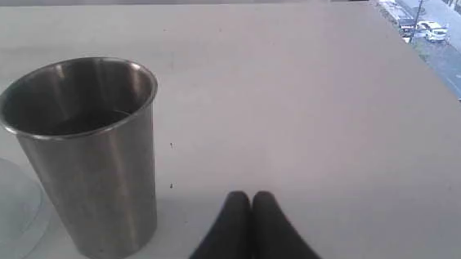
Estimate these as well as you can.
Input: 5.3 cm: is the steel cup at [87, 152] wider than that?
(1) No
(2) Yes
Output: 2
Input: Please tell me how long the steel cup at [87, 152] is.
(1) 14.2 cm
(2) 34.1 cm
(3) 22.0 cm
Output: 1
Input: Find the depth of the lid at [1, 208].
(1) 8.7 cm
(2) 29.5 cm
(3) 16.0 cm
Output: 2
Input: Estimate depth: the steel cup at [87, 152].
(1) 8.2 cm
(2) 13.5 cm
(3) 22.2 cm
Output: 3
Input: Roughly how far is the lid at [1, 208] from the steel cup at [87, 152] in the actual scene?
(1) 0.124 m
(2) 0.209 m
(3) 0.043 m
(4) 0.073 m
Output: 1
